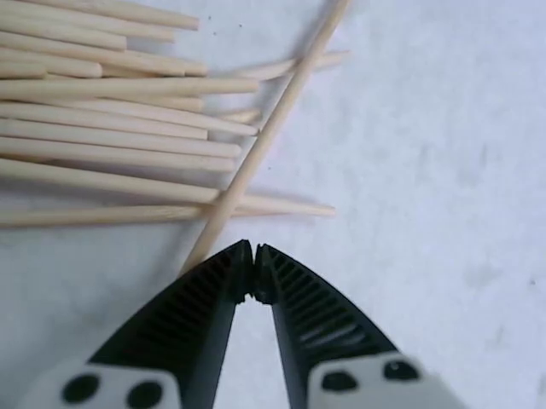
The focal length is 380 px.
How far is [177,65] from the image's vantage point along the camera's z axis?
5.59 inches

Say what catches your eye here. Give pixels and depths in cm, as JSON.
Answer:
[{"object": "single crossing chopstick", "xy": [273, 128], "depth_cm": 15.2}]

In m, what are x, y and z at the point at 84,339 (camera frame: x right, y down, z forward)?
(-0.069, 0.046, 0.133)

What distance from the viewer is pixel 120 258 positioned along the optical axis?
0.14 metres

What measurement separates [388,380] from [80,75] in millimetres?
133

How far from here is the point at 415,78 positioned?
180mm

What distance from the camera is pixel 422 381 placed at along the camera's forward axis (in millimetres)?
77

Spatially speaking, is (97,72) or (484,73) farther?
(484,73)

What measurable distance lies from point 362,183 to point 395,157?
0.83 inches

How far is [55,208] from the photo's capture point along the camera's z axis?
133 millimetres

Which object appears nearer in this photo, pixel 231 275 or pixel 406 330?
pixel 231 275

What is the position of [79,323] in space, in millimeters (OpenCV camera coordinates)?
(-70, 41, 133)

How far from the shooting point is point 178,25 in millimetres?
145

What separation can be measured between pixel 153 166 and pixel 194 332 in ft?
0.24

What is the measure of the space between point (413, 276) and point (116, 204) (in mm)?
128

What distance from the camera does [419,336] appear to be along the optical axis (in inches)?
6.59

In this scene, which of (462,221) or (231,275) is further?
(462,221)

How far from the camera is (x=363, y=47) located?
0.17 m
